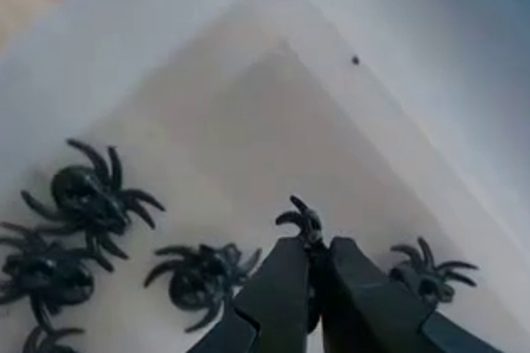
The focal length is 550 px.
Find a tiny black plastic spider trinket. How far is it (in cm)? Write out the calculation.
Pixel: (46, 271)
Endpoints: (3, 266), (88, 298)
Span in pixels = √((88 − 3)² + (298 − 266)²) = 91 px
Physical span ≈ 2.3 cm
Depth = focal length × physical span / span in pixels = 550 × 2.3 / 91 = 13.9 cm
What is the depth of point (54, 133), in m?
0.148
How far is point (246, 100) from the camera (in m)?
0.157
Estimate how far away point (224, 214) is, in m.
0.156
